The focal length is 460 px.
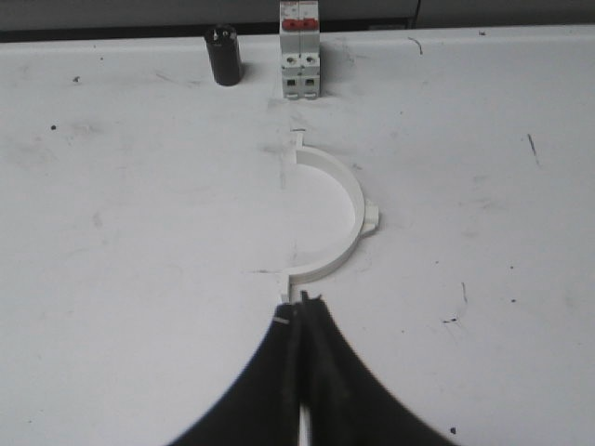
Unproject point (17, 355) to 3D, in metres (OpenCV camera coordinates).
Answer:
(-0.200, 0.103, 0.333)

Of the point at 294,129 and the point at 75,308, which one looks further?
the point at 294,129

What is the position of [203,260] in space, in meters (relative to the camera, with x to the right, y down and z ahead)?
(-0.073, 0.039, 0.367)

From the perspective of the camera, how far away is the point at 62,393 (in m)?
0.318

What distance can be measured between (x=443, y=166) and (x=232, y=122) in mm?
199

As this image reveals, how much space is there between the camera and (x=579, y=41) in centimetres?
47.7

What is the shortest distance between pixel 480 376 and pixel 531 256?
0.347 feet

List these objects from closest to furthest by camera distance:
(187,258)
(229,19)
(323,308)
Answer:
(323,308), (187,258), (229,19)

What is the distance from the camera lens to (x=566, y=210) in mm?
378

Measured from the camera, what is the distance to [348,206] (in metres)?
0.388

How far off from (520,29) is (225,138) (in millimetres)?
331

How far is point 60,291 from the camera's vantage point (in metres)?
0.357

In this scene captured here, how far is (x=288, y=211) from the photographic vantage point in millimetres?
387

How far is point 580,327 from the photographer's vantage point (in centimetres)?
32.9

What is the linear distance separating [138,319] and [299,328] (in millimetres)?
279

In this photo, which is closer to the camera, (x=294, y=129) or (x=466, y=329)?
(x=466, y=329)

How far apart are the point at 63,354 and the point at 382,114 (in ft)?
1.095

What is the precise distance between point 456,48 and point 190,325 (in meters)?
0.379

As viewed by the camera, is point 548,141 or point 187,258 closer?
point 187,258

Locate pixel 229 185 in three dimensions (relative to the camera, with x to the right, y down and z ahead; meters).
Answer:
(-0.058, -0.024, 0.403)

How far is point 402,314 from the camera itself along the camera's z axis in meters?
0.338

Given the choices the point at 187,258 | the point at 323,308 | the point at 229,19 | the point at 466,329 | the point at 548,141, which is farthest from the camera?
the point at 229,19

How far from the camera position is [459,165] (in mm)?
404
